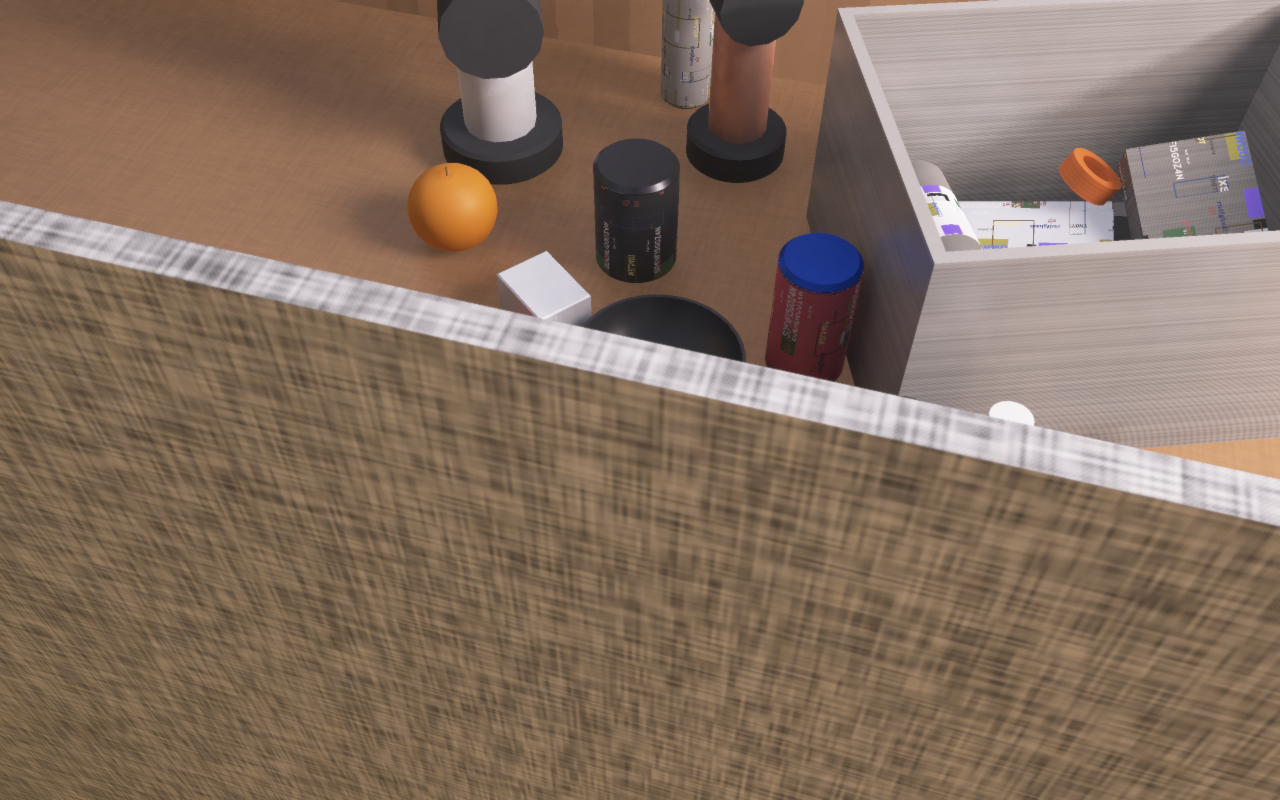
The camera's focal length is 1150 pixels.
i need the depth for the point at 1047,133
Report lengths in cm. 103.9 centimeters
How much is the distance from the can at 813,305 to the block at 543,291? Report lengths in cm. 23.2 centimeters
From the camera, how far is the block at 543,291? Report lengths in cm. 97.0 centimeters
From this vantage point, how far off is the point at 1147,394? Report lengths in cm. 87.0 centimeters
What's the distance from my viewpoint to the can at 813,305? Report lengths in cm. 88.0 centimeters
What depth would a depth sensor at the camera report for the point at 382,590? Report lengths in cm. 60.4 centimeters
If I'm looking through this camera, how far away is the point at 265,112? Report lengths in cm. 120.0 centimeters
